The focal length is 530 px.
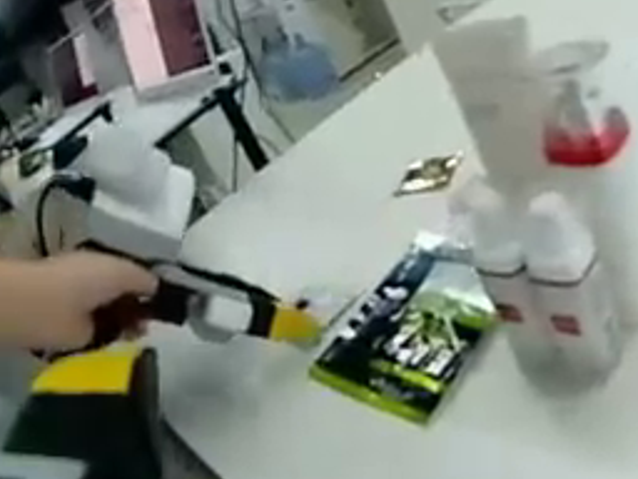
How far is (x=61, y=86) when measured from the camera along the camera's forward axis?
167.0cm

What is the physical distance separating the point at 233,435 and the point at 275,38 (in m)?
3.872

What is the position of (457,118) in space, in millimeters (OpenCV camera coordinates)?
(170, -149, 617)

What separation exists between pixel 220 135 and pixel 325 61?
1.518 metres

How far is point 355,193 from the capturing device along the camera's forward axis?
1.907 feet

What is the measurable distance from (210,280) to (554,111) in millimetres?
278

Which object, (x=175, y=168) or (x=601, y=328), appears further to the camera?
(x=175, y=168)

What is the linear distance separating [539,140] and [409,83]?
61.0 cm

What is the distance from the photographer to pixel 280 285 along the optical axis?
499 millimetres

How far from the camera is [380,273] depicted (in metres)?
0.438

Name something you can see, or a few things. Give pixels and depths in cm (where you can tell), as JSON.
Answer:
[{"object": "pouch", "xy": [412, 323], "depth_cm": 36.4}, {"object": "red-capped clear bottle", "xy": [591, 175]}, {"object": "upright white tube", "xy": [489, 118], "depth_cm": 25.6}]

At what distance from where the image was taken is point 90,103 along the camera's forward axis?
1530mm

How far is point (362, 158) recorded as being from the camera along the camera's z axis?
655 millimetres

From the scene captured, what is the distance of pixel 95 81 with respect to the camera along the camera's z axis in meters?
1.512

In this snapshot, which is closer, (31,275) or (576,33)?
(31,275)

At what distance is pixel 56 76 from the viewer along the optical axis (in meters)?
1.674

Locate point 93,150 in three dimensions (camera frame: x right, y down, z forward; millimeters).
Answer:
(-150, -48, 319)

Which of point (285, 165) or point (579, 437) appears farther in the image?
point (285, 165)
